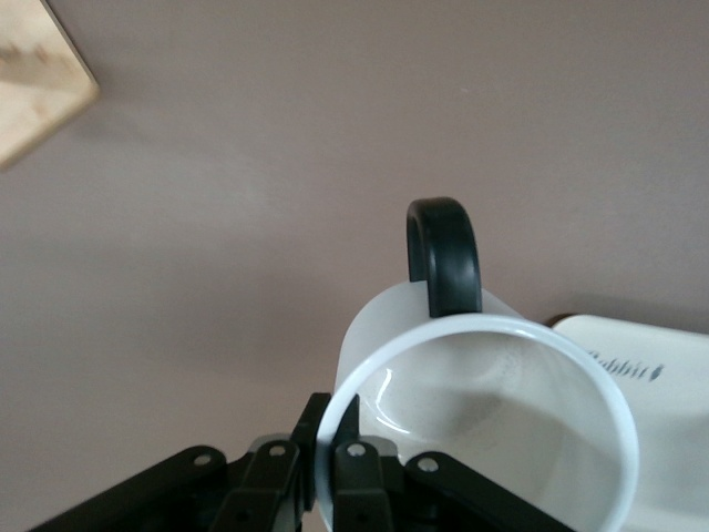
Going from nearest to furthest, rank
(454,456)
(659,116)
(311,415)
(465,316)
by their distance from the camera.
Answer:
(465,316), (311,415), (454,456), (659,116)

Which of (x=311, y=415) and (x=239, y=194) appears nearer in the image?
(x=311, y=415)

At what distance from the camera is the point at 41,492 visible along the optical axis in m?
0.492

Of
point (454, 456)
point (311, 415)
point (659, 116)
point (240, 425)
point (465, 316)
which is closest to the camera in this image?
point (465, 316)

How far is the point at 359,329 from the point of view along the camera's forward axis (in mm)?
163

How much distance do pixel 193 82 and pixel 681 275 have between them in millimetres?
516

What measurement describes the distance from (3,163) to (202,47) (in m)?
0.251

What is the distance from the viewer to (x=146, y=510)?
0.094 m

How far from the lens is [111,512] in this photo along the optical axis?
0.302ft

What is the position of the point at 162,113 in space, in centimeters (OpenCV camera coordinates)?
(-20.3, -16.3, 44.3)

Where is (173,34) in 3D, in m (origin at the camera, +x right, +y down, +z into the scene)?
(-0.189, -0.241, 0.435)

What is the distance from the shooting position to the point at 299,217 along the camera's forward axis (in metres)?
0.436

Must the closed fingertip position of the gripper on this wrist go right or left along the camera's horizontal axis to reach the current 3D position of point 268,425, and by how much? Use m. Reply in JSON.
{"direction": "left", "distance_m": 0.085}

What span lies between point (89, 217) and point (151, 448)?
0.262m

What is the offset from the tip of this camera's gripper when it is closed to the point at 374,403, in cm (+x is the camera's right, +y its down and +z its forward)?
(1.8, -0.1, 3.3)

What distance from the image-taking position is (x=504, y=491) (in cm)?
10.0

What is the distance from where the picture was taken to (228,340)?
45.4 cm

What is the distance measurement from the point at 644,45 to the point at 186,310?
0.515 m

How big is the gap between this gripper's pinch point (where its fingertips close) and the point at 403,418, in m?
0.048

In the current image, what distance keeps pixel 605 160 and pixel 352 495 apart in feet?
1.370

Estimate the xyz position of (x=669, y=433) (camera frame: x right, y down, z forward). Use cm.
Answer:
(30.2, 15.8, 41.3)

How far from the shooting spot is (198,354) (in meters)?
0.459

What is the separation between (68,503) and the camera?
49.0 cm

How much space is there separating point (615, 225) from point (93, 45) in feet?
1.827

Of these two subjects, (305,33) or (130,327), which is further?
(130,327)

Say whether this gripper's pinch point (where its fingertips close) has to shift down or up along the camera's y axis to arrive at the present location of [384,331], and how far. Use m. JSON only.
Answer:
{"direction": "up", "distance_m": 0.043}

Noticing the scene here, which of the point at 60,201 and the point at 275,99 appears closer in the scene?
the point at 275,99
